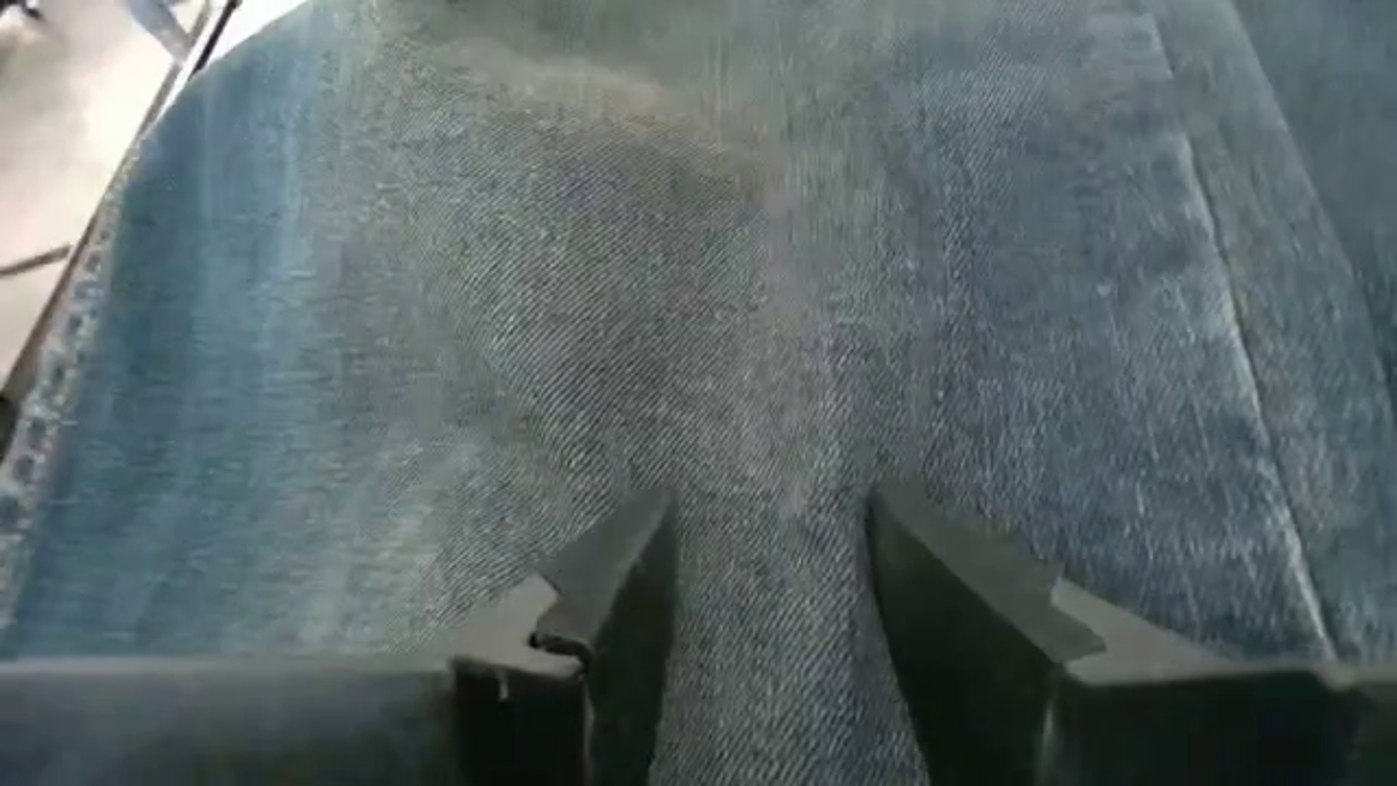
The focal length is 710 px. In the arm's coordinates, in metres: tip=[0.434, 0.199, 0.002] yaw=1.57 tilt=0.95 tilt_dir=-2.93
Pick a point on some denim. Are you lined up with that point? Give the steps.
Denim: pixel (758, 254)
Going straight down, the gripper lands at: (770, 518)
Gap right in the picture ≈ 0.001 m
Gap up in the picture ≈ 0.051 m
Picture right, in the arm's axes = (cos(yaw), sin(yaw)) = (cos(1.57), sin(1.57)) = (0.001, 1.000)
Picture up, in the arm's axes = (-sin(yaw), cos(yaw)) = (-1.000, 0.001)
Move = gap right × picture right + gap up × picture up = 0.001 × (0.001, 1.000) + 0.051 × (-1.000, 0.001) = (-0.051, 0.001) m
Target = tip + move = (0.434, 0.199) + (-0.051, 0.001) = (0.383, 0.200) m
Distance to move = √((-0.051)² + 0.001²) = 0.051 m
Lined up (within 0.02 m)? 0.051 ≥ 0.02, so no
